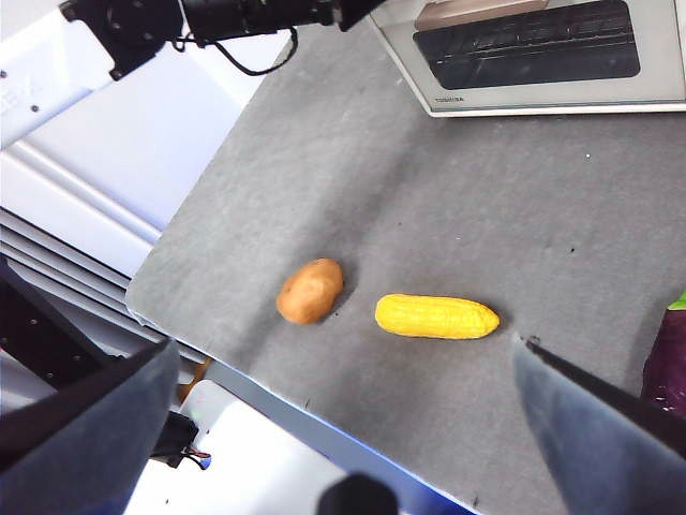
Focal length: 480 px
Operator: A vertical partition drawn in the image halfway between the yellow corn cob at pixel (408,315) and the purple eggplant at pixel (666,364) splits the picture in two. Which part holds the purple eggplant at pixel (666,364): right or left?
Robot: right
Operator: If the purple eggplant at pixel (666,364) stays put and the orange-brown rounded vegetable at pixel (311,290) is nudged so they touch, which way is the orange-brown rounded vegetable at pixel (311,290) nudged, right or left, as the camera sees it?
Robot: right
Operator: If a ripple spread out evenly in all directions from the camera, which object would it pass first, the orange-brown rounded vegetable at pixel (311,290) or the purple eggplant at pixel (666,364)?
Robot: the purple eggplant
